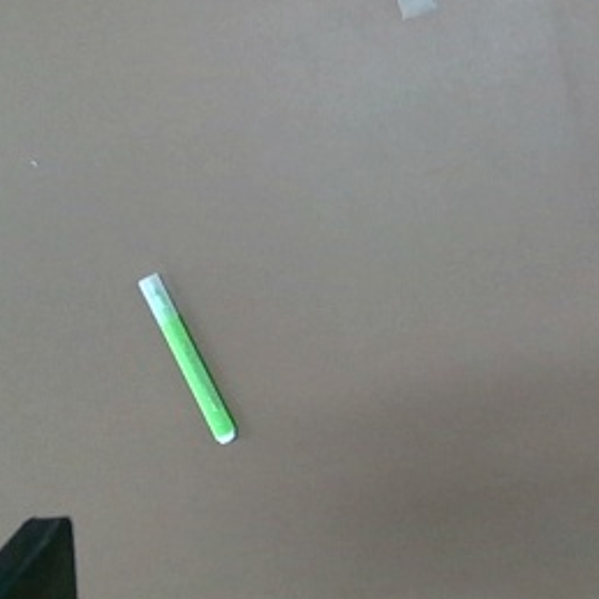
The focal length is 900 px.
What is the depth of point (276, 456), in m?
0.65
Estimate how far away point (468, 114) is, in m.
0.62
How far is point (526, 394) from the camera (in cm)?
63.0
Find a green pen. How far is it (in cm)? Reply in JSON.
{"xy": [213, 408], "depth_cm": 64.5}
